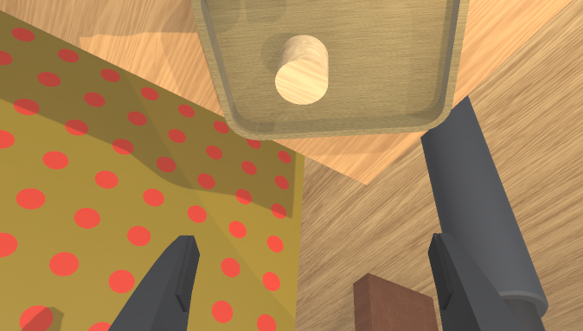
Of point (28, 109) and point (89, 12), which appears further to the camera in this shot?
point (28, 109)

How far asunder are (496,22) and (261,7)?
139mm

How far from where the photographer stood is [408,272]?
1.595 metres

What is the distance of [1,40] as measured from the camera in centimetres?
41.3

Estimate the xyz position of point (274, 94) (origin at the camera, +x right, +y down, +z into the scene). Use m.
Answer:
(-0.011, -0.048, 0.293)

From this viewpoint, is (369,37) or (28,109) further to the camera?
(28,109)

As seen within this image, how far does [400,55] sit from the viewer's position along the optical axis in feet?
0.871

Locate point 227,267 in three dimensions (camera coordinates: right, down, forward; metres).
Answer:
(-0.058, 0.092, 0.392)

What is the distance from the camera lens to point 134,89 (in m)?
0.463

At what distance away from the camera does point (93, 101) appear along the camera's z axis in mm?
426

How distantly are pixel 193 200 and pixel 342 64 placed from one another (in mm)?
215

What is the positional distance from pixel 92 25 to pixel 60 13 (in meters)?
0.019

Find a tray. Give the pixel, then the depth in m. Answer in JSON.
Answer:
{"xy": [359, 27], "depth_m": 0.254}

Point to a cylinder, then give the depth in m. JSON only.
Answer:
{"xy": [302, 70], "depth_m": 0.245}

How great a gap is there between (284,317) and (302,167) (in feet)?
0.641

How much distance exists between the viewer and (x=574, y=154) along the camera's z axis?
44.61 inches

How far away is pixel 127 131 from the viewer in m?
0.426

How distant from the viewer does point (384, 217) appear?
137.1cm
